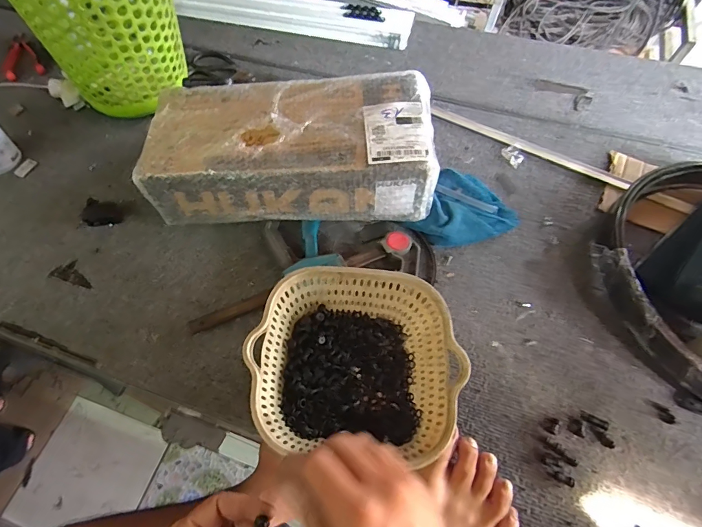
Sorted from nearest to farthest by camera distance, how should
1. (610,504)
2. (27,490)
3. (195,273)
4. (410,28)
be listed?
(610,504)
(195,273)
(410,28)
(27,490)

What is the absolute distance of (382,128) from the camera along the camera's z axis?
1.623 ft

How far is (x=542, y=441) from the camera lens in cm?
46.1

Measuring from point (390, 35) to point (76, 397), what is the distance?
168.2 centimetres

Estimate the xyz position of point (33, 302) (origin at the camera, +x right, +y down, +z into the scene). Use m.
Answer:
(-0.421, 0.051, 0.497)

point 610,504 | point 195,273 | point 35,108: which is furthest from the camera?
point 35,108

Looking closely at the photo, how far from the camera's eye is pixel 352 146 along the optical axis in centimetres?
48.8

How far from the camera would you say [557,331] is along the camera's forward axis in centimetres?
51.9

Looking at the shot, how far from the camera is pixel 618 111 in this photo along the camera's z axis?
0.77 metres

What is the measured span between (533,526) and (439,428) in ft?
0.46

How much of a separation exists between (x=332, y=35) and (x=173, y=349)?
2.317 ft

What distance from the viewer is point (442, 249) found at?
1.857 ft

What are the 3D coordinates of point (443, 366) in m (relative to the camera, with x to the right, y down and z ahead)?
(0.093, 0.105, 0.418)

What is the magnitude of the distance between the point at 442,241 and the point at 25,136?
0.72 meters

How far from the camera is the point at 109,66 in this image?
581 mm

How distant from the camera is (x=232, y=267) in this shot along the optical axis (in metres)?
0.54

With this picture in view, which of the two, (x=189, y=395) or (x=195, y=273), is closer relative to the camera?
(x=189, y=395)

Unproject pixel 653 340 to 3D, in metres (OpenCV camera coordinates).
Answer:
(0.342, 0.088, 0.488)

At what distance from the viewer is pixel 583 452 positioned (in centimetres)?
45.2

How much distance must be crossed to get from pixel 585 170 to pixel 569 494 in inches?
18.78

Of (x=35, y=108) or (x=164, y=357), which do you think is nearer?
(x=164, y=357)

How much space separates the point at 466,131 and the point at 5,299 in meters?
0.74
